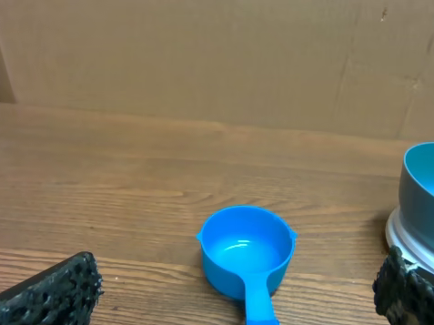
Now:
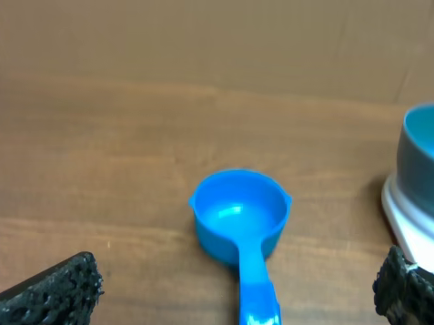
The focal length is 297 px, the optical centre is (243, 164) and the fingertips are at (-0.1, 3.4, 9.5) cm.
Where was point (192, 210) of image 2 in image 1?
[199, 244]
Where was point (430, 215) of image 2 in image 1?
out of view
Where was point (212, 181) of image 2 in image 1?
[219, 216]
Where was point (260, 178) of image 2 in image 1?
[265, 215]
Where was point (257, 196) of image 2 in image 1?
[263, 231]
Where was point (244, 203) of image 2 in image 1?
[250, 238]
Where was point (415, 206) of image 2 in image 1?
[418, 243]
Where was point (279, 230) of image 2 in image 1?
[284, 266]
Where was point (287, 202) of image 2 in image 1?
[292, 238]
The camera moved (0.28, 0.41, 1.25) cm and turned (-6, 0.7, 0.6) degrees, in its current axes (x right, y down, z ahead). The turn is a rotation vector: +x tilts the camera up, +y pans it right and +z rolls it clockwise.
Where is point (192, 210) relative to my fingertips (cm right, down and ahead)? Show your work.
In image 1: (199, 244)
Lens distortion: small
Without the rotation = (199, 244) rotated by (6, -0.7, -0.6) degrees = (197, 212)
Shift in x = 197 - 192 = 5 px, too small to triangulate
Estimated depth ~ 31.5 cm
Right of the camera = (x - centre x) * depth / focal length = (192 - 243) * 31.5 / 297 = -5.4 cm
Down from the camera = (y - centre y) * depth / focal length = (210 - 164) * 31.5 / 297 = 4.9 cm
From the fingertips = (right, down, depth) - fingertips = (-5.4, 4.9, 31.5) - (-0.1, 3.4, 9.5) = (-5.3, 1.5, 22.0) cm
Is that point where the fingertips would close? no
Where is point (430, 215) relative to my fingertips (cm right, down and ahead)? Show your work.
In image 1: out of view, so can't triangulate
Estimated depth ~ 27.8 cm
Right of the camera ~ 17.7 cm
Down from the camera ~ 4.8 cm
From the fingertips = (right, down, depth) - fingertips = (17.7, 4.8, 27.8) - (-0.1, 3.4, 9.5) = (17.8, 1.4, 18.3) cm
Is that point where the fingertips would close? no
